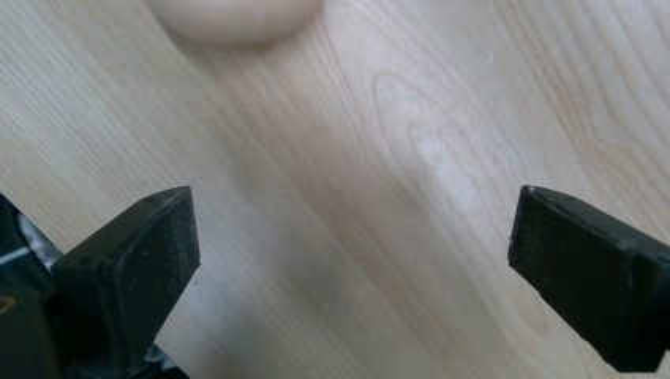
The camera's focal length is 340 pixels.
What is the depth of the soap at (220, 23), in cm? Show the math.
True size ≈ 4.4 cm
Endpoints: (166, 23), (305, 23)
Apparent size = 305 − 166 = 139 px
Distance from the camera = focal length × true size / apparent size = 340 × 4.4 / 139 = 10.8 cm
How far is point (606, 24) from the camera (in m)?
0.12
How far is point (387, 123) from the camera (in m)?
0.12
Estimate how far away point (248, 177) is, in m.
0.12
